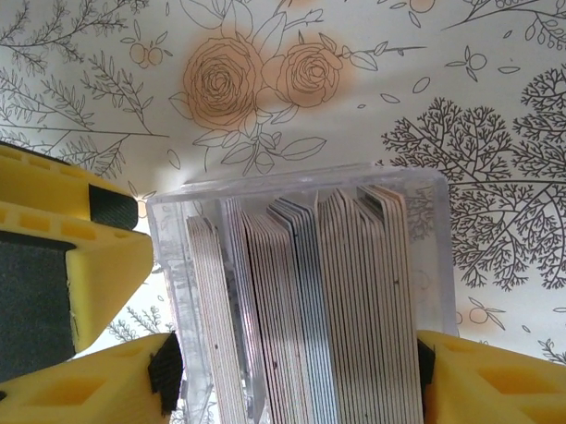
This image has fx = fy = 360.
lens-to-point at (531,128) distance: 0.127 meters
lens-to-point at (68,289) distance: 0.101 meters
lens-to-point at (197,157) distance: 0.174 meters
lens-to-point at (161,124) distance: 0.177 meters
